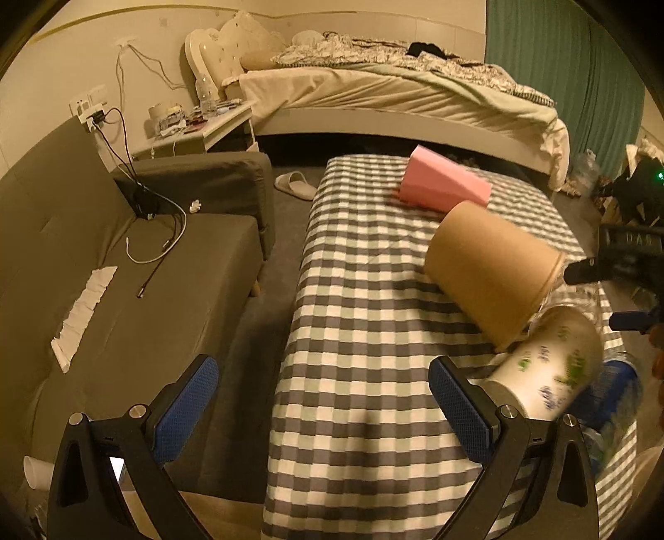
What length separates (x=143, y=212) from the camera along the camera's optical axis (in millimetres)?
654

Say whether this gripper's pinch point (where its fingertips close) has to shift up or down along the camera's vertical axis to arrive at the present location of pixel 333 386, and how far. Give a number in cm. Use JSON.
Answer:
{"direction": "down", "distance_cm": 3.2}

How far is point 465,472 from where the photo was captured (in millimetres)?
112

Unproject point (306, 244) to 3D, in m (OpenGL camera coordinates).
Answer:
(-0.016, 0.039, -0.248)

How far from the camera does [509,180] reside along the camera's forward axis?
12.87 inches

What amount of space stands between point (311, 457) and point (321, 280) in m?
0.14

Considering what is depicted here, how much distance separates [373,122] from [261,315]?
101.1cm

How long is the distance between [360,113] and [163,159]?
89.2 cm

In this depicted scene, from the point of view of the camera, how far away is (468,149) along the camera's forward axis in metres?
1.02

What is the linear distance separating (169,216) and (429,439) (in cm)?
78.4

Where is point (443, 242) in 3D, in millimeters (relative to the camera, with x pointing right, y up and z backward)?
(82, 29, -157)

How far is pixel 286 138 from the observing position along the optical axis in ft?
4.59

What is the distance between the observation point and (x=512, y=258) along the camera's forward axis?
0.410 feet

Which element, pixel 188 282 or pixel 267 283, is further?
pixel 267 283

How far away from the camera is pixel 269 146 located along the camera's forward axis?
136.1cm

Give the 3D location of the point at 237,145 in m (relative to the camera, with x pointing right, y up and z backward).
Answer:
(-0.408, 0.664, -1.043)

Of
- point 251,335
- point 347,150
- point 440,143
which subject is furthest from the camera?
point 347,150

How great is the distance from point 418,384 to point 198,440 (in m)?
0.46

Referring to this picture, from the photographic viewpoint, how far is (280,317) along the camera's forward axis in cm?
78.2

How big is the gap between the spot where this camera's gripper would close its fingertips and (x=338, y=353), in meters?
0.04

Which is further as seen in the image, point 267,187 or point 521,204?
point 267,187

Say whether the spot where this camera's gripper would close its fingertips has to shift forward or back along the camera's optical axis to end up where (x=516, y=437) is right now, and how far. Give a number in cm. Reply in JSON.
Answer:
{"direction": "back", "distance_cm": 8.2}

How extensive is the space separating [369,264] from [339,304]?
1.93 inches

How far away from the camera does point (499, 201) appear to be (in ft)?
0.93

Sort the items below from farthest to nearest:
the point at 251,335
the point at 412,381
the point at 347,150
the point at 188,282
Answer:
the point at 347,150, the point at 251,335, the point at 188,282, the point at 412,381

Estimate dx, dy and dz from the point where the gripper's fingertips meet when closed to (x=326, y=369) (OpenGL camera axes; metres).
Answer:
(0.003, -0.022, -0.034)

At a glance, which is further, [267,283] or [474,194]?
[267,283]
